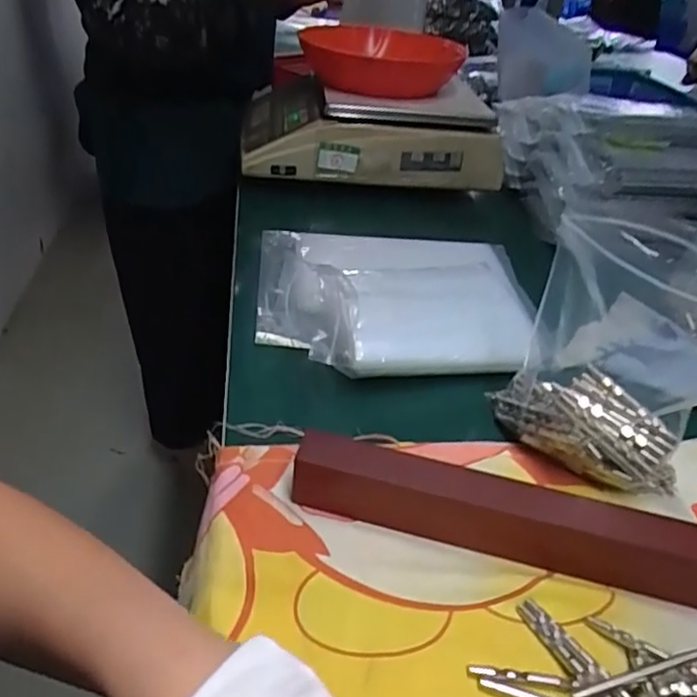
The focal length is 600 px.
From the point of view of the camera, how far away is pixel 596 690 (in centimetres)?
27.1

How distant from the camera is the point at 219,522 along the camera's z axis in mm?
338

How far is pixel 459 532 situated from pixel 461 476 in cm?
3.5

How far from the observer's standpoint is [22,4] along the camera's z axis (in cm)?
140.5

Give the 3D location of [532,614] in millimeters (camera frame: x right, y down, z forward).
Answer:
(94, 136, 308)

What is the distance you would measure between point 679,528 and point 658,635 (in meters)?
0.056

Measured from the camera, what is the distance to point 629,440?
36.9 centimetres

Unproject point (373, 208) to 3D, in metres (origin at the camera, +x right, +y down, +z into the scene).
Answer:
(0.032, -0.179, 0.772)

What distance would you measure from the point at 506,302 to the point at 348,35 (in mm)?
444

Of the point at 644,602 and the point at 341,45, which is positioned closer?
the point at 644,602

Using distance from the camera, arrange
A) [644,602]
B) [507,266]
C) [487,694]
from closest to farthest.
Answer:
[487,694] < [644,602] < [507,266]

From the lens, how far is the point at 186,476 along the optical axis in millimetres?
1391

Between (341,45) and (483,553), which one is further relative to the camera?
(341,45)

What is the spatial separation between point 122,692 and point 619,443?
0.983ft

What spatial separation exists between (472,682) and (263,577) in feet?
0.369

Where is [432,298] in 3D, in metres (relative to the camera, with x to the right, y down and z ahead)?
(0.069, -0.041, 0.494)

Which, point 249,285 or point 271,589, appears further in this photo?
point 249,285

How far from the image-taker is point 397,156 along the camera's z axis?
0.702 metres

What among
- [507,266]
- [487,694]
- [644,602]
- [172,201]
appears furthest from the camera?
[172,201]

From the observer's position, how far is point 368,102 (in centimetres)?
69.1

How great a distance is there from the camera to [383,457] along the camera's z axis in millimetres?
337

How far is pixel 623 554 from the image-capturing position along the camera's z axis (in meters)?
0.320

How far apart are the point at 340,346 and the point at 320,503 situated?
113mm
